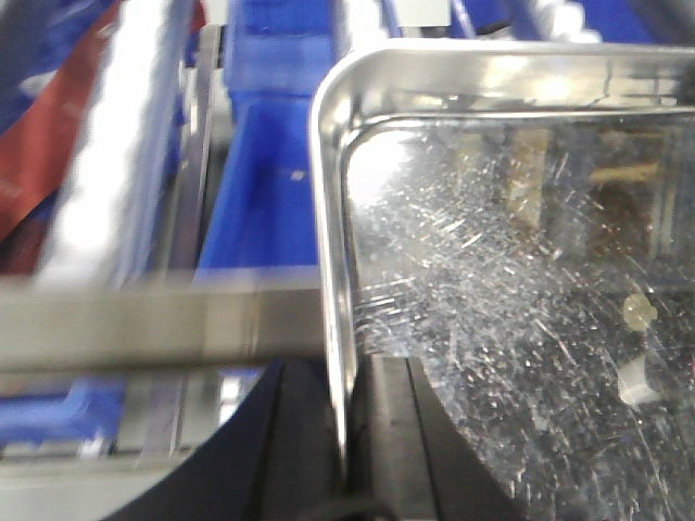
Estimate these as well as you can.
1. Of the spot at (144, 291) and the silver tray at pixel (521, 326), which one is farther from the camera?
spot at (144, 291)
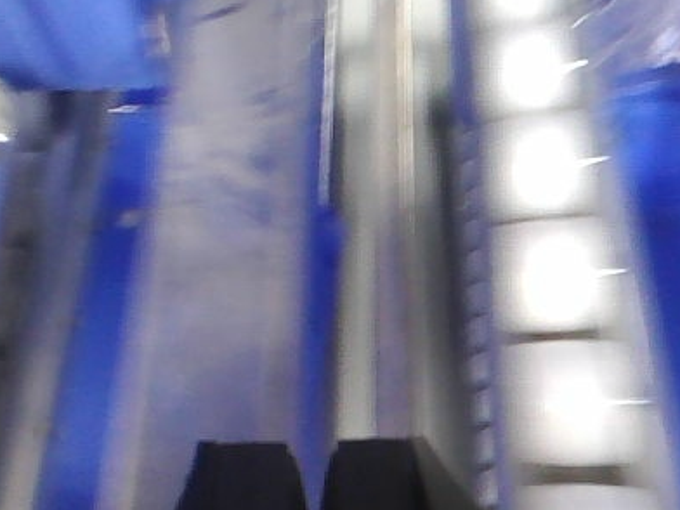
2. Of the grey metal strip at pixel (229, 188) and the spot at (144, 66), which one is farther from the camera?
spot at (144, 66)
